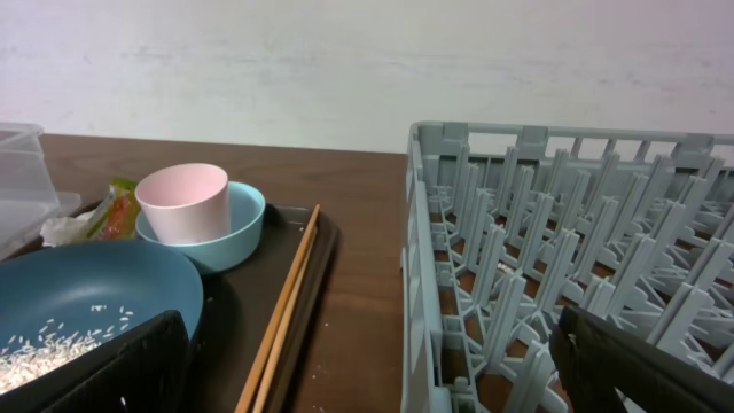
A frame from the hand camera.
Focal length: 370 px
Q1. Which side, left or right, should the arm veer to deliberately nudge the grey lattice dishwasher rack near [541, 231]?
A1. right

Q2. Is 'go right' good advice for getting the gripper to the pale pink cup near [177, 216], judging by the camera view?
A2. no

